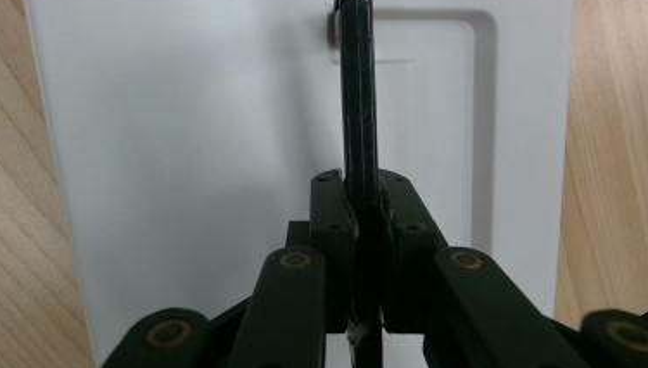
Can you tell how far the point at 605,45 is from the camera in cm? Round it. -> Close to 17 cm.
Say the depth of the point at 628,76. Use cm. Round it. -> I'd estimate 18 cm.
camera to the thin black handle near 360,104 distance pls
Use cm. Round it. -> Roughly 8 cm.
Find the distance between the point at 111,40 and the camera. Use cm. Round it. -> Somewhere near 10 cm.
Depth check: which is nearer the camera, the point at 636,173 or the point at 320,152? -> The point at 320,152 is closer.
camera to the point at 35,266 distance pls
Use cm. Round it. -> Somewhere near 13 cm.
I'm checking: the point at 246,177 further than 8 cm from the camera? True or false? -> True.
